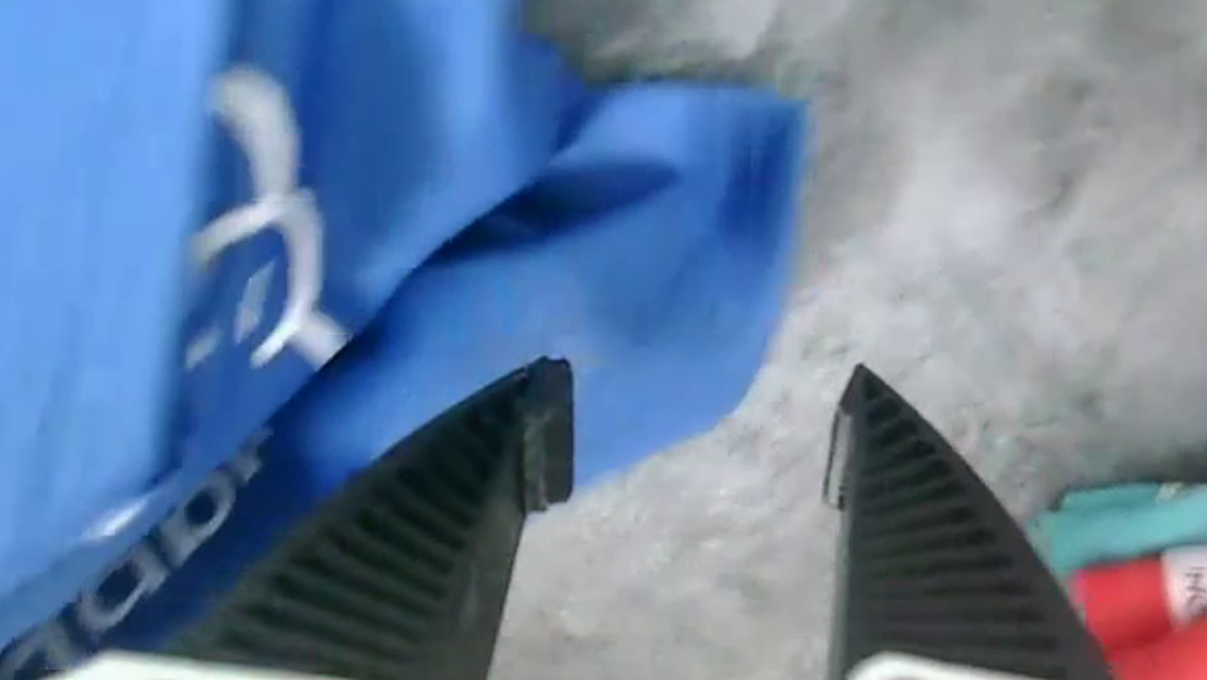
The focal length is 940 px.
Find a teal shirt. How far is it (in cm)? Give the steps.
Location: (1170, 532)
Opposite edges: (1156, 484), (1170, 550)
Apparent span = sqrt((1170 - 1156)**2 + (550 - 484)**2) = 67 px
True span ~ 1.4 cm
Depth = focal length * true span / apparent span = 940 * 1.4 / 67 = 19.6 cm
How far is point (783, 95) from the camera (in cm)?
15.4
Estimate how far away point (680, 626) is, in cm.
23.8
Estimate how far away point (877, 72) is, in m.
0.151
